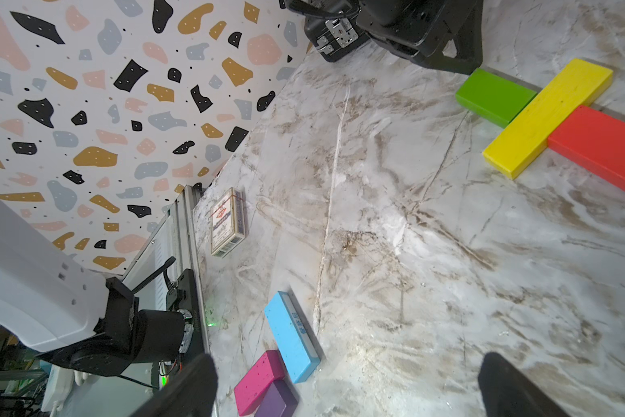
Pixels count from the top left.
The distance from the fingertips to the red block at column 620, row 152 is 20.2 centimeters.
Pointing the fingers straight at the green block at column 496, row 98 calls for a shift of 12.1 centimeters right and 6.6 centimeters up.
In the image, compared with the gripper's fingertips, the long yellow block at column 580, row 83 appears higher.
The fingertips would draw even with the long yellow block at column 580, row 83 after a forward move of 15.1 centimeters.
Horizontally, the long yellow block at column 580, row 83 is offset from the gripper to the right.
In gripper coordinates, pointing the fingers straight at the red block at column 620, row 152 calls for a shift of 16.7 centimeters right and 4.4 centimeters up.
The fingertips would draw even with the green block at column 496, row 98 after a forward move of 18.1 centimeters.
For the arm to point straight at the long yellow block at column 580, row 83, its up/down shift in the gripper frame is 7.8 centimeters up.
